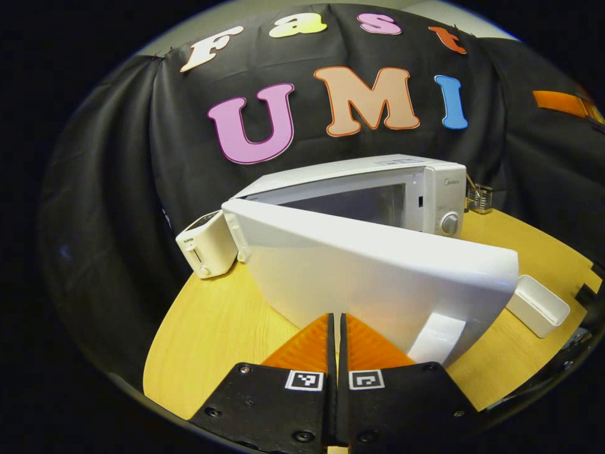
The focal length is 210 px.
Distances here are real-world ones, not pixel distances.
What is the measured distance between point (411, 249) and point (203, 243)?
0.506 m

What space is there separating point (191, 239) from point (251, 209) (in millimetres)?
346

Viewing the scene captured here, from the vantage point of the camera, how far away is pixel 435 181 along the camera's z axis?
25.6 centimetres

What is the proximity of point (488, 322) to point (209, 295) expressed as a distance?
53.2 centimetres

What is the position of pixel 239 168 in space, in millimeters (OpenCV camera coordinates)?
(-221, -226, 644)

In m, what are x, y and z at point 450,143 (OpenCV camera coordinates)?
(0.567, -0.390, 0.575)

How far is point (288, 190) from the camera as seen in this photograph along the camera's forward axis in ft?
0.957

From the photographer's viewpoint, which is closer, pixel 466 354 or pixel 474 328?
pixel 474 328

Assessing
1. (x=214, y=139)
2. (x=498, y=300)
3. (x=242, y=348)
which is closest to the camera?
(x=498, y=300)

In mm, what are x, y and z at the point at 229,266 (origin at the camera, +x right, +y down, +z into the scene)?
(-215, 127, 552)

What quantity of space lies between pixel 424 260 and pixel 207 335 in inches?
16.20

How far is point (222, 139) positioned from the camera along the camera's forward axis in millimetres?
596

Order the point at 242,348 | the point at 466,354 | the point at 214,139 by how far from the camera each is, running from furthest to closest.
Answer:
the point at 214,139 → the point at 242,348 → the point at 466,354

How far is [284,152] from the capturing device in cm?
62.1

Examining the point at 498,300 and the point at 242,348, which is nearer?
the point at 498,300

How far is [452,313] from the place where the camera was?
3.13 inches

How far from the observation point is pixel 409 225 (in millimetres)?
329

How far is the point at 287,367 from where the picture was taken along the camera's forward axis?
0.076 meters

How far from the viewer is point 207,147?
23.88 inches

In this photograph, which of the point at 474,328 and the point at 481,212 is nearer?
the point at 474,328

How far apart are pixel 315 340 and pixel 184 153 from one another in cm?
77.7

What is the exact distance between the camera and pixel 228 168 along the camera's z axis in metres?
0.643

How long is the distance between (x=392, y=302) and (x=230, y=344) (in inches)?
12.64
